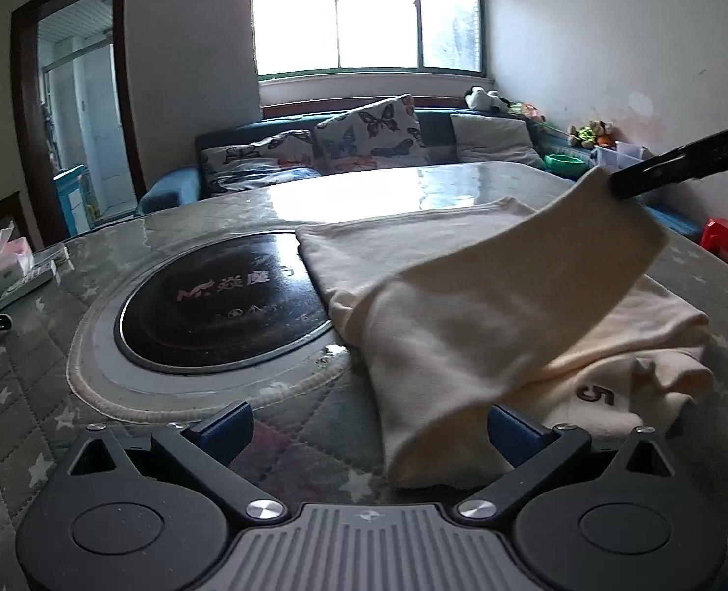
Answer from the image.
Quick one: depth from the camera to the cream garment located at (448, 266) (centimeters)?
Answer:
About 19.6 cm from the camera.
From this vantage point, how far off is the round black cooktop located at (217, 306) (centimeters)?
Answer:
It's roughly 27.1 cm from the lens.
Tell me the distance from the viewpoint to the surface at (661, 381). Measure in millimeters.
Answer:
The depth is 146 mm.
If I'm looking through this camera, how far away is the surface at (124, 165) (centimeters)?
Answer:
Maybe 294.4 cm.
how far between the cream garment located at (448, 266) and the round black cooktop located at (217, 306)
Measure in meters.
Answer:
That's roughly 0.179 m.
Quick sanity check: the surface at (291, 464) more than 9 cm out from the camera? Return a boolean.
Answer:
True
